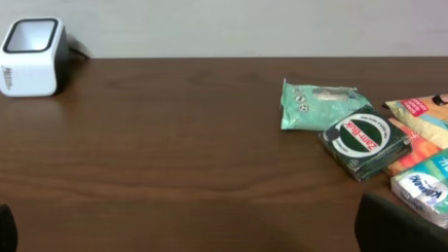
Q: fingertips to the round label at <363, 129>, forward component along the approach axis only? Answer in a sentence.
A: In the gripper's forward direction, the gap from the tips to the round label at <363, 129> measures 245 millimeters.
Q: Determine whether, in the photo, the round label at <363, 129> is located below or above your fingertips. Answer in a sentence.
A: In the photo, the round label at <363, 129> is above the fingertips.
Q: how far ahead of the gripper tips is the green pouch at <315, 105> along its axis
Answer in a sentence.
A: Looking down the gripper's axis, the fingertips are behind the green pouch at <315, 105> by 304 millimeters.
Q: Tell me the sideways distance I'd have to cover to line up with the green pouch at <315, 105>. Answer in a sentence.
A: The lateral offset of the green pouch at <315, 105> from the gripper fingertips is 167 millimeters to the right.
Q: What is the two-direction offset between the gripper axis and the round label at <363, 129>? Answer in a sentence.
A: The alignment correction needed for the round label at <363, 129> in the tool frame is 197 millimeters to the right and 97 millimeters down.
